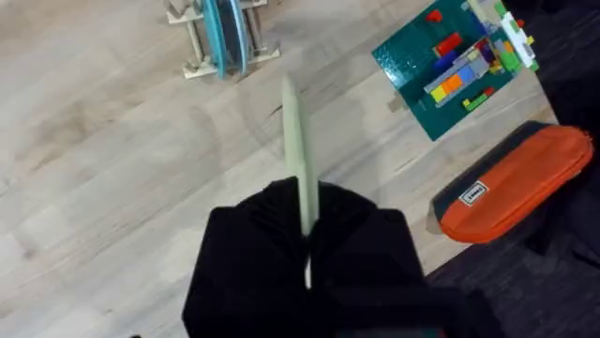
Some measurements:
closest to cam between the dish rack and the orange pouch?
the dish rack
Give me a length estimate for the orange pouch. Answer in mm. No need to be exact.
231 millimeters
